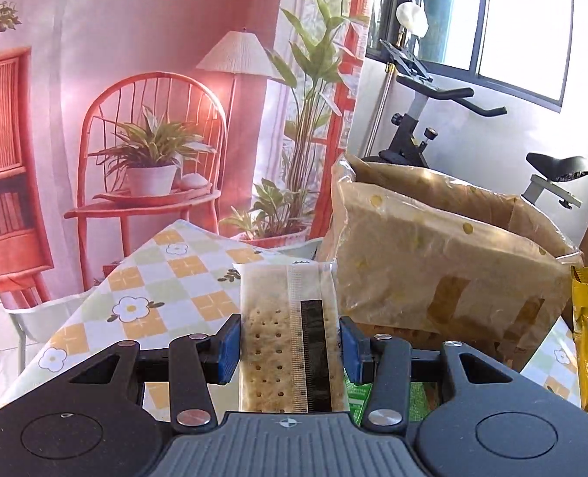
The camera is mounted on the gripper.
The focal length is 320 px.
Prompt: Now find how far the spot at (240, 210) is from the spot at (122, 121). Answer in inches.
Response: The distance from the spot at (122, 121) to the spot at (240, 210) is 19 inches.

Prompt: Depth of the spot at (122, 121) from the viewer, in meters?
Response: The range from the camera to the spot at (122, 121) is 0.68 meters.

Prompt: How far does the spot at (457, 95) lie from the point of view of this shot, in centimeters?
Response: The spot at (457, 95) appears at a camera distance of 84 centimeters.

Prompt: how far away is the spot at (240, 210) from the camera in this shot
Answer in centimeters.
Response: The spot at (240, 210) has a depth from the camera of 103 centimeters.

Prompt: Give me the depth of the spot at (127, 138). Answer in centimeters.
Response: The spot at (127, 138) appears at a camera distance of 71 centimeters.

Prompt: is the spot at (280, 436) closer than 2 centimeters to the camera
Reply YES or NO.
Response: NO.

